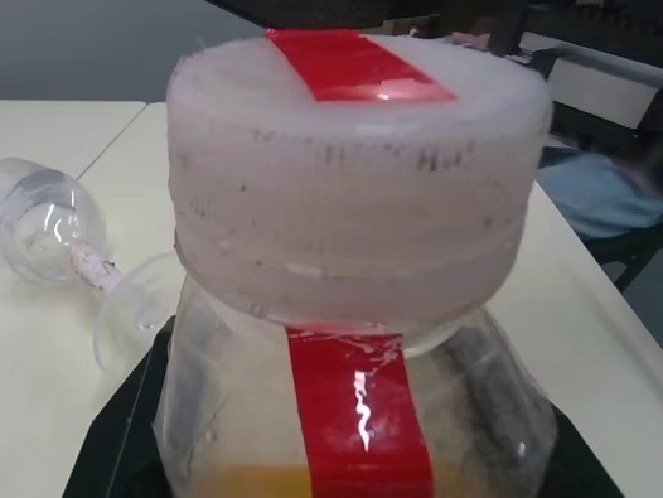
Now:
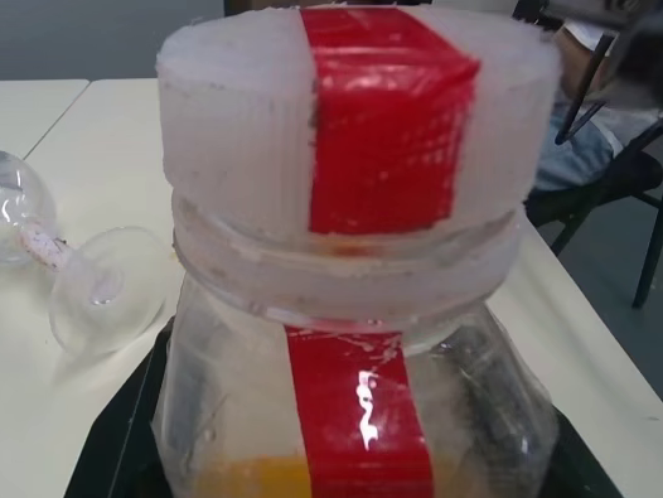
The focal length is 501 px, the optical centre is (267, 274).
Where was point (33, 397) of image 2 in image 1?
[71, 420]
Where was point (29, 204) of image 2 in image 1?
[81, 225]
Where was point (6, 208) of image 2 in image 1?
[59, 228]
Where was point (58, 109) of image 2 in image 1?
[114, 130]
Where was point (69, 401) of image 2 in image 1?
hidden
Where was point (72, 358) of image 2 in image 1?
[112, 382]
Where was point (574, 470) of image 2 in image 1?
on the gripper
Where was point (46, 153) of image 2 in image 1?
[99, 173]
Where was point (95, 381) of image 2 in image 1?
hidden
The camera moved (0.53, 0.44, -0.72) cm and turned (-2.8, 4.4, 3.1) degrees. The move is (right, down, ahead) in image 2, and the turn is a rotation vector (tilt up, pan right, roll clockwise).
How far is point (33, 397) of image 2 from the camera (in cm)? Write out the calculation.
Match in image 1: (71, 420)
Lens distortion: small
With the camera's turn undone = (71, 420) rotated by (2.8, -4.4, -3.1) degrees = (36, 410)
Disparity in y = 410 - 397 = 13 px
Pixels from centre = 410 - 274 = 136 px
Depth = (focal length * move down - pixels from centre * move ahead) / disparity = (501 * 0.44 - 136 * (-0.72)) / 13 = (220.44 - (-97.92)) / 13 = 318.36 / 13 = 24.5 cm
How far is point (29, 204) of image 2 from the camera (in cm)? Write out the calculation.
Match in image 1: (81, 225)
Lens distortion: small
With the camera's turn undone = (81, 225) rotated by (2.8, -4.4, -3.1) degrees = (31, 210)
Disparity in y = 210 - 204 = 6 px, too small to triangulate
Estimated depth ≈ 29.3 cm
